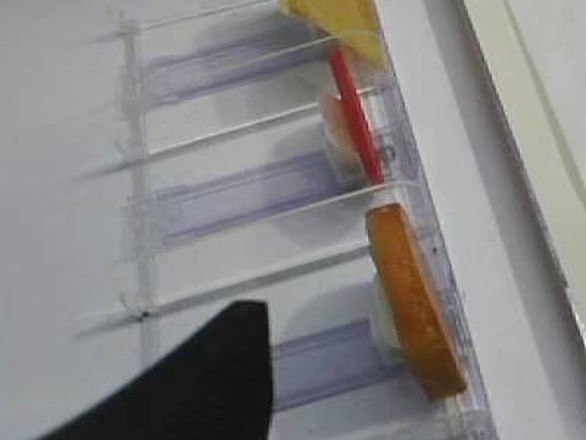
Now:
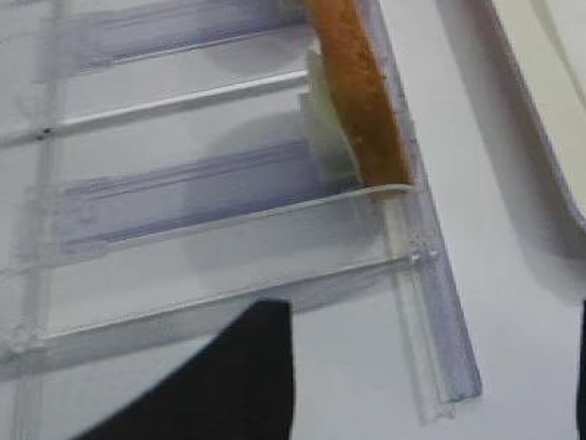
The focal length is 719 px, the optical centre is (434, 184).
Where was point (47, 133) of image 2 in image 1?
[145, 316]
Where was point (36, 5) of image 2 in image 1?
[116, 174]
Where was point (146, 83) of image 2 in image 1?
[225, 257]
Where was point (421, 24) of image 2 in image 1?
[464, 188]
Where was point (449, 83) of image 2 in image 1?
[493, 252]
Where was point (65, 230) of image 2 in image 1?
hidden
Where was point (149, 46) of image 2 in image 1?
[224, 217]
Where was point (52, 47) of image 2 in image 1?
[139, 221]
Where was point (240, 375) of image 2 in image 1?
on the gripper
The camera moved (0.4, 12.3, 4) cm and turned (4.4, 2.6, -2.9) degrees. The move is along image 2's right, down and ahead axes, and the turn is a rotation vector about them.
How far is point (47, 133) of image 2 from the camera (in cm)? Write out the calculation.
In image 1: (145, 316)
Lens distortion: small
Corrected for the turn = (145, 316) rotated by (-4.4, -2.6, 2.9) degrees = (93, 361)
Shift in y = 361 - 133 = 228 px
Pixels from centre = 361 - 184 = 177 px
Depth = (focal length · move down - pixels from centre · move ahead) / shift = (719 · 12.3 - 177 · 4) / 228 = (8843.7 - 708) / 228 = 8135.7 / 228 = 35.7 cm
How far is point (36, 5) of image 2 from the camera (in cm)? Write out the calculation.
In image 1: (116, 174)
Lens distortion: small
Corrected for the turn = (116, 174) rotated by (-4.4, -2.6, 2.9) degrees = (75, 212)
Shift in y = 212 - 5 = 207 px
Pixels from centre = 212 - 184 = 28 px
Depth = (focal length · move down - pixels from centre · move ahead) / shift = (719 · 12.3 - 28 · 4) / 207 = (8843.7 - 112) / 207 = 8731.7 / 207 = 42.2 cm
